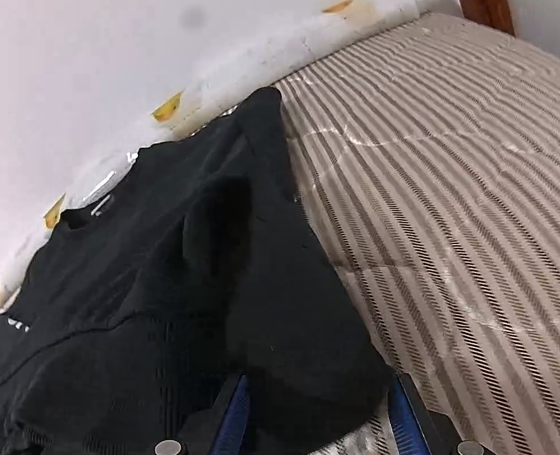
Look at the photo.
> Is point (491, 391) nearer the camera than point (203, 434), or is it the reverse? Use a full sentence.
The nearer to the camera, of point (491, 391) and point (203, 434), is point (203, 434).
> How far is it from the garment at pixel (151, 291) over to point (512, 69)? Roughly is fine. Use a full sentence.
The distance of the garment at pixel (151, 291) from point (512, 69) is about 31 centimetres.
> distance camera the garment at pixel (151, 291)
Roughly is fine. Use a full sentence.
The garment at pixel (151, 291) is at a depth of 15 centimetres.
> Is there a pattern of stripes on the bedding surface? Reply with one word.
Yes
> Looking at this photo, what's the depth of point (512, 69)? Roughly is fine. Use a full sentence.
From the look of it, point (512, 69) is 23 centimetres from the camera.
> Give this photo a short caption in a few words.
Dark shirt on striped mattress
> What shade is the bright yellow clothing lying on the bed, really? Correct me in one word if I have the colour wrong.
Black
